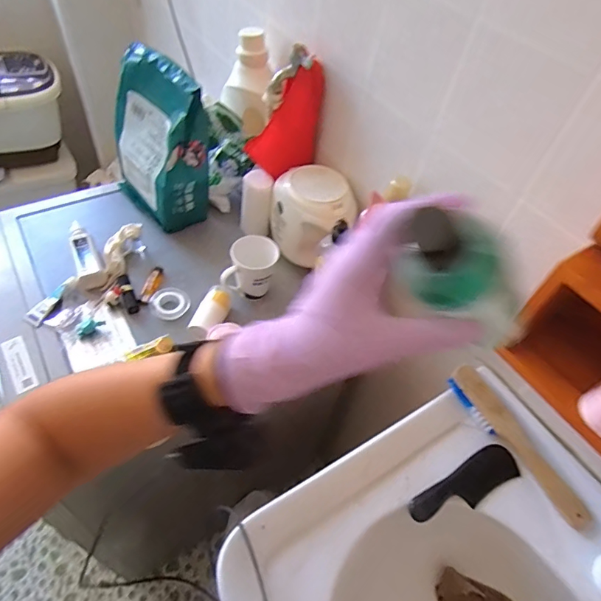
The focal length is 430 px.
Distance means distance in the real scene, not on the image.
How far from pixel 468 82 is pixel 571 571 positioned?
0.627 meters

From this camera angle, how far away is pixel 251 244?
77.0 centimetres

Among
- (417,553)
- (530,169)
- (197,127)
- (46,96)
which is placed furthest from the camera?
(46,96)

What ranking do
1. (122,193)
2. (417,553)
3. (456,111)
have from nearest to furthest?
(456,111)
(417,553)
(122,193)

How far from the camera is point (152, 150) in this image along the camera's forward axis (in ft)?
2.671

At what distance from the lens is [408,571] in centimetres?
63.7

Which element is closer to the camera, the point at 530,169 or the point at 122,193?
the point at 530,169

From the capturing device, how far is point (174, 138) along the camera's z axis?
0.755m

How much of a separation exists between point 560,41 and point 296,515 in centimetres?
60.5

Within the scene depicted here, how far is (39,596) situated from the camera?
3.819 ft

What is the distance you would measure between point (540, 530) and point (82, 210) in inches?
38.49

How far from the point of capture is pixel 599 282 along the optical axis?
15.58 inches

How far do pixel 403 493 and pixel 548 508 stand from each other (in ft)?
0.645

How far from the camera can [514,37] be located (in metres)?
0.468

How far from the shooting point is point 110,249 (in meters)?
0.822

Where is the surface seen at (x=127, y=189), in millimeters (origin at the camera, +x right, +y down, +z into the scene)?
(-393, -253, 956)

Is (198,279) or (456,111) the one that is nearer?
(456,111)

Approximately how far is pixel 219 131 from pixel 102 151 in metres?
1.047

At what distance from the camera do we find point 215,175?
3.005 feet

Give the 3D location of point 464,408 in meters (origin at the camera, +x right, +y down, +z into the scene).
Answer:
(0.239, 0.157, 0.662)

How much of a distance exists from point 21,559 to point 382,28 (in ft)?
5.030

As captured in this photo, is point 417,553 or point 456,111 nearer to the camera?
point 456,111

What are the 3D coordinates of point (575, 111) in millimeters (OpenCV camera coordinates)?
(282, -195, 450)
